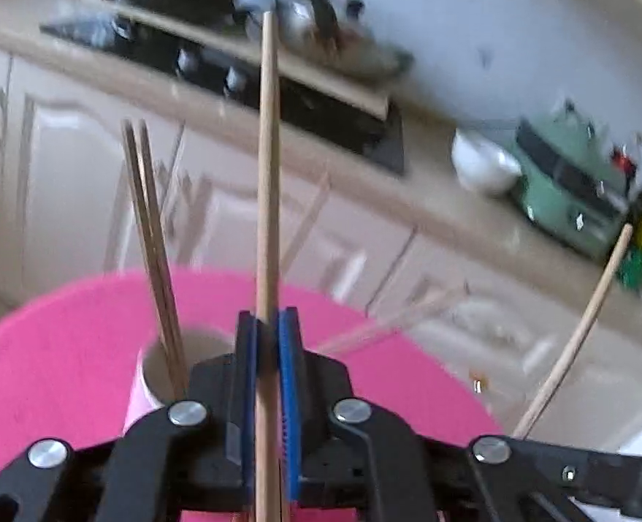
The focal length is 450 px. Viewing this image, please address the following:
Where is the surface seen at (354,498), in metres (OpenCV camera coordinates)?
(0.007, 0.042, 0.072)

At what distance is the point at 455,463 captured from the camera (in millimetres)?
76

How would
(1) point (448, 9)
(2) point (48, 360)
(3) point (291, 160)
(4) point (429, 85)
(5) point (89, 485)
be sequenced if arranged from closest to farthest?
(5) point (89, 485), (2) point (48, 360), (3) point (291, 160), (1) point (448, 9), (4) point (429, 85)

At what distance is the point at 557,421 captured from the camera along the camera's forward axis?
864 millimetres

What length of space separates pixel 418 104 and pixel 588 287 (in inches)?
26.00

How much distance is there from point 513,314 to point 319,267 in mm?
352

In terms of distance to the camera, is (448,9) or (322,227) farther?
(448,9)

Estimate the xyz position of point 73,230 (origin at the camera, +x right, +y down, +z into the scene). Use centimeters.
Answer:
(-50.6, -5.3, 82.3)

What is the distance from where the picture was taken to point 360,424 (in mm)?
80

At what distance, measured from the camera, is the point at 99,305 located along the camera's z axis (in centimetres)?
38.4

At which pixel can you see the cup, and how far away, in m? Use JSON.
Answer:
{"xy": [159, 373], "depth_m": 0.252}

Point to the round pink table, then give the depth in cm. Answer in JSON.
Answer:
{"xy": [23, 381], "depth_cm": 28.6}

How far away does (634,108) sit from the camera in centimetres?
100.7

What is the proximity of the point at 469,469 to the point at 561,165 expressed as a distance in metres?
0.824

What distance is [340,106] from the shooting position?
0.829 meters

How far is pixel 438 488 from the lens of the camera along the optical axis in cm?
7.3

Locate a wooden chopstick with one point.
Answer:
(266, 174)

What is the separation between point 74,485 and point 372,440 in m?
0.052

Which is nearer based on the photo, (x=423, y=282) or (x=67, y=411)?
(x=67, y=411)

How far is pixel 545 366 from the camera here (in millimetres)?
787
